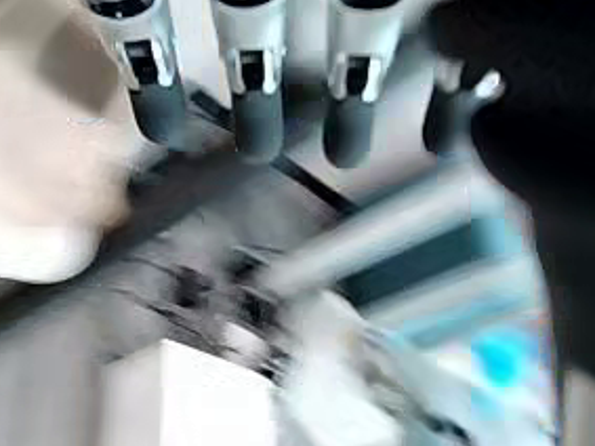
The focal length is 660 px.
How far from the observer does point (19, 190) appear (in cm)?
37.0

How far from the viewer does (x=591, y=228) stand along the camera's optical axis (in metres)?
0.099

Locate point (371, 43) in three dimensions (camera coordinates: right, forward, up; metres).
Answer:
(0.022, 0.196, 0.052)

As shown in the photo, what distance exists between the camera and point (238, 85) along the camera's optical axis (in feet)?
0.656

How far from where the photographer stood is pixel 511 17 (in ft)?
0.288

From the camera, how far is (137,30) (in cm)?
15.0

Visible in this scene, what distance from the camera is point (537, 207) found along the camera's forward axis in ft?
0.343

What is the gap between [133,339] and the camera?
3.324ft

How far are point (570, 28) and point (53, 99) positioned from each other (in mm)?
378

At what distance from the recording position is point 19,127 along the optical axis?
389 millimetres

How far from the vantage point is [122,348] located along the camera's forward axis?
0.994 metres

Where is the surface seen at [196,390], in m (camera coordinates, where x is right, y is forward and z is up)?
(-0.142, 0.959, -0.243)

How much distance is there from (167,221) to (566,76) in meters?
0.309

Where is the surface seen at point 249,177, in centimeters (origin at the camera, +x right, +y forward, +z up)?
(-2.4, 34.8, 2.3)
